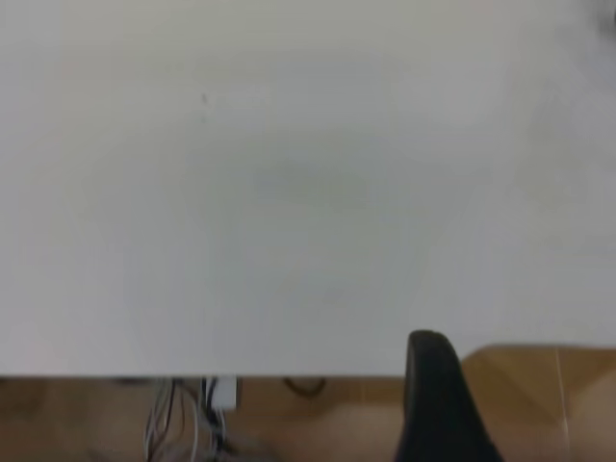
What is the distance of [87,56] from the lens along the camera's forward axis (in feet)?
1.693

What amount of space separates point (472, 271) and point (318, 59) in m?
0.224

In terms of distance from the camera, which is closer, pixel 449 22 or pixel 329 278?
pixel 329 278

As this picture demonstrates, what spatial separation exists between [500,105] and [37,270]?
0.401m

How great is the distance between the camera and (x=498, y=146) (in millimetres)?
492

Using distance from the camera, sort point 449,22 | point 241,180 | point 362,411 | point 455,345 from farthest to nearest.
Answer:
point 362,411 > point 449,22 > point 241,180 > point 455,345

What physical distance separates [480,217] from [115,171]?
11.81 inches

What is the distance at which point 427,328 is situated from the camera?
0.453 metres

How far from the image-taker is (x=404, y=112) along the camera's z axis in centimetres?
50.1

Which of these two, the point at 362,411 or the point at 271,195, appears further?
the point at 362,411

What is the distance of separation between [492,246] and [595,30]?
22.2 cm

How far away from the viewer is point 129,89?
0.508 meters

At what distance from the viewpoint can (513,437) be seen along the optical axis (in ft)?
3.499

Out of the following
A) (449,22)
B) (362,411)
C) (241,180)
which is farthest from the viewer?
(362,411)

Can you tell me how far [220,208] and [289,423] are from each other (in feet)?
2.217

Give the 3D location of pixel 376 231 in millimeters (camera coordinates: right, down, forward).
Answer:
(50, -5, 473)

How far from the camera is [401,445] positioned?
86mm

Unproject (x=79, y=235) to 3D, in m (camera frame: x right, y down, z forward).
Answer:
(-0.188, -0.002, 0.474)

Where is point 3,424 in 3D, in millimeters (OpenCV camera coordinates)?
(-568, 342, 1086)

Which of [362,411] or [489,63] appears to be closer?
[489,63]

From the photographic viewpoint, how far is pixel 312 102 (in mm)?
504

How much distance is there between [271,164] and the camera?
0.489 m

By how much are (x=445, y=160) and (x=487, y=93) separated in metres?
0.072
